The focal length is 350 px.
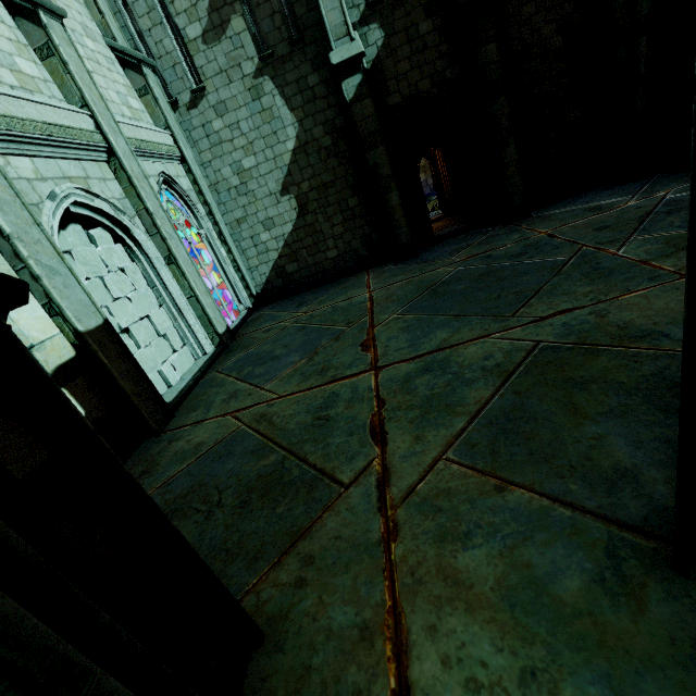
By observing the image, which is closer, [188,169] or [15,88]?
[15,88]

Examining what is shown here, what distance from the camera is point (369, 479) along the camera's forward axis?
11.1 feet

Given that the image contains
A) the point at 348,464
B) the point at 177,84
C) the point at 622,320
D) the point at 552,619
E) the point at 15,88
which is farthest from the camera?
the point at 177,84

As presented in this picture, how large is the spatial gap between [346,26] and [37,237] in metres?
8.64

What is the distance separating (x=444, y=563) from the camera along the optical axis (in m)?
2.46

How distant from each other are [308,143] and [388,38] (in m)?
3.23

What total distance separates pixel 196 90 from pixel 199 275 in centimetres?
545

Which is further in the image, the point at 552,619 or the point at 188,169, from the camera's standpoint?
the point at 188,169

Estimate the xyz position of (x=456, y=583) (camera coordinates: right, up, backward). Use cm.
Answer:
(72, -157, -233)

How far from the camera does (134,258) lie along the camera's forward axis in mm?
7527

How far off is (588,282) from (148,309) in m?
8.27

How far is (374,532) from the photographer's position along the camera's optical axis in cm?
287

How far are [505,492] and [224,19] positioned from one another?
487 inches

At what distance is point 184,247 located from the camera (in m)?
8.34

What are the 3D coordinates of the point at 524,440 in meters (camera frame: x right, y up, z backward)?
(1.60, -0.84, -3.14)

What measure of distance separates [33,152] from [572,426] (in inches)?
327

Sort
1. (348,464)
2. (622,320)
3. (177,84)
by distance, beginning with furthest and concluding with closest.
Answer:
1. (177,84)
2. (622,320)
3. (348,464)

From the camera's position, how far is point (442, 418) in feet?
12.4

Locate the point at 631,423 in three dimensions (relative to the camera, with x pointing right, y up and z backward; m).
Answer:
(2.37, -0.63, -2.92)

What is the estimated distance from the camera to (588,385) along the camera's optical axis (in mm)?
3457

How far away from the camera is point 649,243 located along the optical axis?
5.73m

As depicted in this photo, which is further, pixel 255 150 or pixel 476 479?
pixel 255 150

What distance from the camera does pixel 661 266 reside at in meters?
4.93
